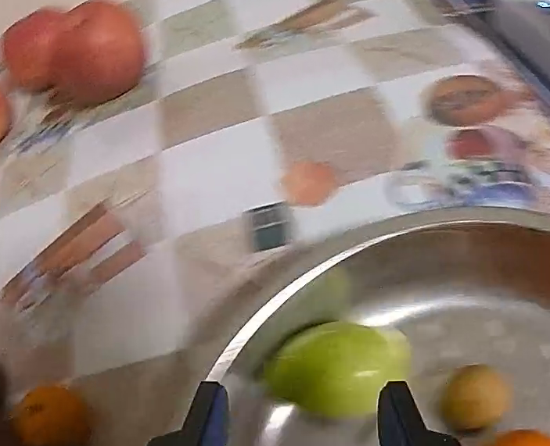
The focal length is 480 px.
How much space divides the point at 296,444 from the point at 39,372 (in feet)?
0.477

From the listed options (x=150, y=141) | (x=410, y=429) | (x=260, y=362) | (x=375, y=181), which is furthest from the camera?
(x=150, y=141)

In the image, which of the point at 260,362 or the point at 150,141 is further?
the point at 150,141

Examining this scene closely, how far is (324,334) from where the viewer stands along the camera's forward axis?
17.6 cm

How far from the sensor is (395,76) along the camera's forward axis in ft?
0.902

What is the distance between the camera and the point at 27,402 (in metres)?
0.190

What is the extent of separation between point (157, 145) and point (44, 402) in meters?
0.165

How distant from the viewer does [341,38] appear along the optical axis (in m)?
0.322

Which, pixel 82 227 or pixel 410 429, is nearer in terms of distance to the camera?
pixel 410 429

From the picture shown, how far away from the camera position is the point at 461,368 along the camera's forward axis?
0.184m

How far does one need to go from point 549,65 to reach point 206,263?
9.69 inches

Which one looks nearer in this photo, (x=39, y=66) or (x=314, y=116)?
(x=314, y=116)

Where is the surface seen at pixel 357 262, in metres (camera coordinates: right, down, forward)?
(0.034, 0.016, 0.192)

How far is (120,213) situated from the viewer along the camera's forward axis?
267 millimetres

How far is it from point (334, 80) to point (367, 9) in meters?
0.106

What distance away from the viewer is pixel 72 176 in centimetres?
29.5

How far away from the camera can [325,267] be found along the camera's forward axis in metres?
0.190

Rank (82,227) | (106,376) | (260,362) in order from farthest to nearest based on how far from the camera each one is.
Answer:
(82,227), (106,376), (260,362)

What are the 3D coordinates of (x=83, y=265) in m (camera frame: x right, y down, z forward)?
(-0.109, 0.022, 0.256)

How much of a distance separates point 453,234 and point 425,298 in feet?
0.102

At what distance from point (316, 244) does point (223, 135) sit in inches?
3.61

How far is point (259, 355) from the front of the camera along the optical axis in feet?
0.605

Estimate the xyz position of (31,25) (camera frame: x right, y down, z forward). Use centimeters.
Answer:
(-20.7, -17.3, 34.8)
